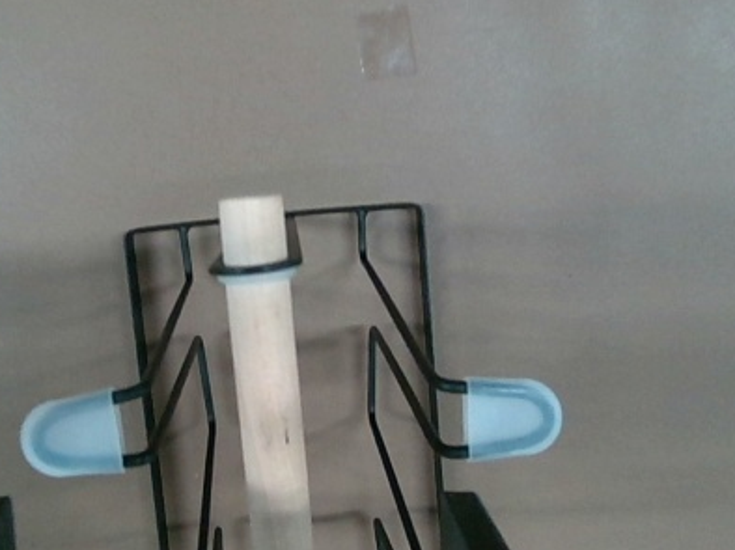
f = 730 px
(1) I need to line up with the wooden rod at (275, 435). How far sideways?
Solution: That's 10 millimeters to the right.
